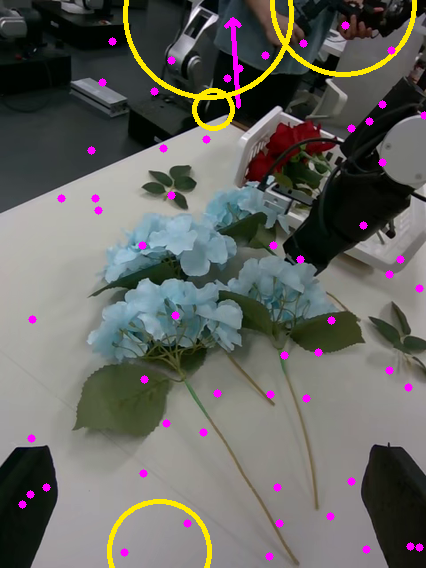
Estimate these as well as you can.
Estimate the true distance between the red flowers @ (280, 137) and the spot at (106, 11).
372.4 centimeters
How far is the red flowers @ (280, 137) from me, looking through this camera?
67.2 centimeters
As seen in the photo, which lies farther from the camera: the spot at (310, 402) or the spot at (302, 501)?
the spot at (310, 402)
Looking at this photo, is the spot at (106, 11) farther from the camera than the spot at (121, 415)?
yes
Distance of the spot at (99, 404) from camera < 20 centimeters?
no
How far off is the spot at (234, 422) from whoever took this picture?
39.2 centimeters
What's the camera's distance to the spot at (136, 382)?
38.4 centimeters
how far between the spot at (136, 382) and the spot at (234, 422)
11.9 centimeters
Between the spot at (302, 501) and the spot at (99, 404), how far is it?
22.8 centimeters
